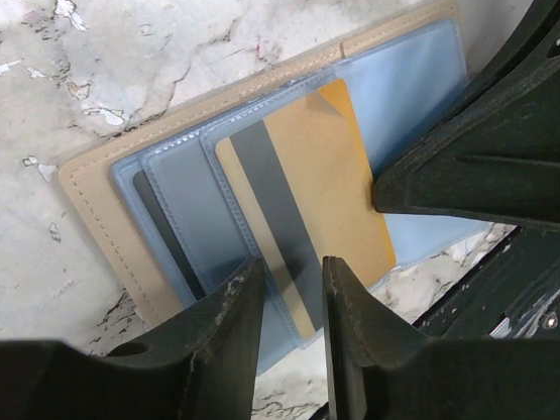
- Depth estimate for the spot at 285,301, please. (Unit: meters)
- 0.169 meters
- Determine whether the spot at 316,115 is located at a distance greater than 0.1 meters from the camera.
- yep
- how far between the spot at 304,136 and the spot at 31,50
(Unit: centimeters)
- 8.4 centimeters
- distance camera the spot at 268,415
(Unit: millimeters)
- 187 millimeters
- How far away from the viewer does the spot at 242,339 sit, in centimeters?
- 10.1 centimeters
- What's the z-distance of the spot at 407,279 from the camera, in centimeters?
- 20.5 centimeters
